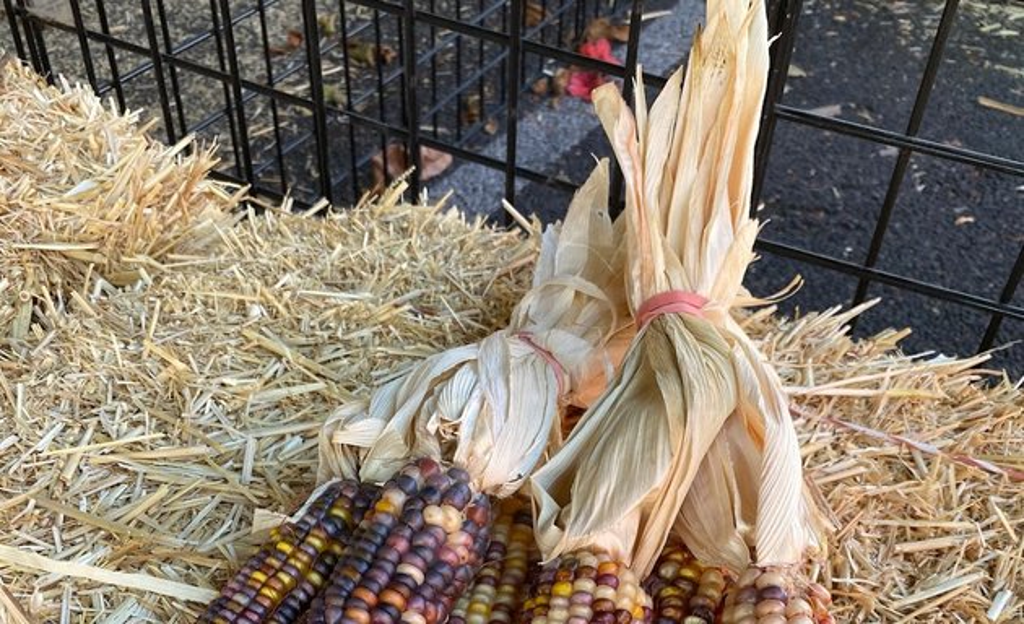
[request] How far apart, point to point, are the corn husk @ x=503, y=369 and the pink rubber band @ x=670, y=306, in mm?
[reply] 82 mm
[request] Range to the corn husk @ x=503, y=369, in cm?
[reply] 76.0 cm
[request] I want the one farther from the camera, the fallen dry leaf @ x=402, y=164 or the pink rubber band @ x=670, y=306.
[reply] The fallen dry leaf
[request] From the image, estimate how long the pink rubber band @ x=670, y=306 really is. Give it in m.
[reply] 0.032 m
